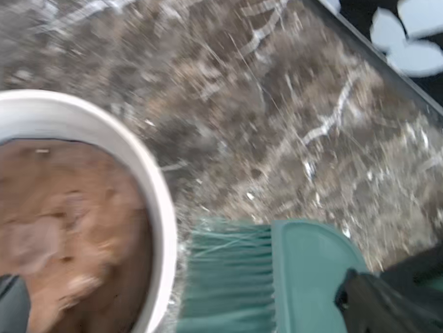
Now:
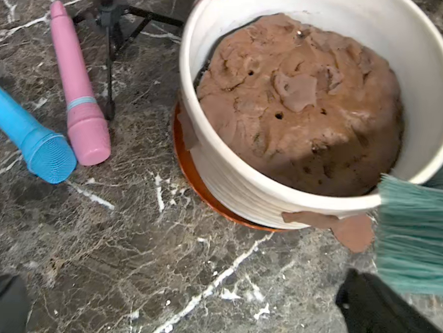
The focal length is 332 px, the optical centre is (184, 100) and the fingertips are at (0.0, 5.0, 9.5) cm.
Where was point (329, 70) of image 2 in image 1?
[71, 200]
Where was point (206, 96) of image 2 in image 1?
out of view
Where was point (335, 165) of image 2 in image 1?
[90, 316]
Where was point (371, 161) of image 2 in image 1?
[125, 299]
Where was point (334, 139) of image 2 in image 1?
[85, 288]
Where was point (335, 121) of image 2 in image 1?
[83, 264]
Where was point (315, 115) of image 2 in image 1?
[59, 268]
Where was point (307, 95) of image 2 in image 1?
[48, 244]
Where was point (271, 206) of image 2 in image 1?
out of view
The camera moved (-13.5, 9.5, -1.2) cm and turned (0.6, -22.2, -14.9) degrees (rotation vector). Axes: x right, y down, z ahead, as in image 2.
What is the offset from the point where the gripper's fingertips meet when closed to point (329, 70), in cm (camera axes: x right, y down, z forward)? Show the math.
Match in image 1: (71, 200)
Lens distortion: small
Without the rotation = (71, 200) rotated by (-0.6, 22.2, 14.9) degrees = (182, 183)
Disparity in x = 182 - 329 = -147 px
Pixels from centre = 182 - 184 = -2 px
Depth = (focal length * move right - pixels from centre * move ahead) / disparity = (332 * (-13.5) - (-2) * (-1.2)) / (-147) = (-4482 - 2.4) / (-147) = -4484.4 / (-147) = 30.5 cm
Right of the camera ≈ 13.4 cm
Down from the camera ≈ -2.6 cm
Offset = (right, down, depth) - fingertips = (13.4, -2.6, 30.5) - (0.0, 5.0, 9.5) = (13.4, -7.6, 21.0) cm
Between the fingers? no
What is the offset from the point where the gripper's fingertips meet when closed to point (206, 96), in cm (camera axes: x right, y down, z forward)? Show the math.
Match in image 1: out of view, so can't triangulate
Estimated depth ≈ 30.2 cm
Right of the camera = (x - centre x) * depth / focal length = (206 - 184) * 30.2 / 332 = 2.0 cm
Down from the camera = (y - centre y) * depth / focal length = (96 - 100) * 30.2 / 332 = -0.4 cm
Offset = (right, down, depth) - fingertips = (2.0, -0.4, 30.2) - (0.0, 5.0, 9.5) = (2.0, -5.4, 20.7) cm
Between the fingers? no
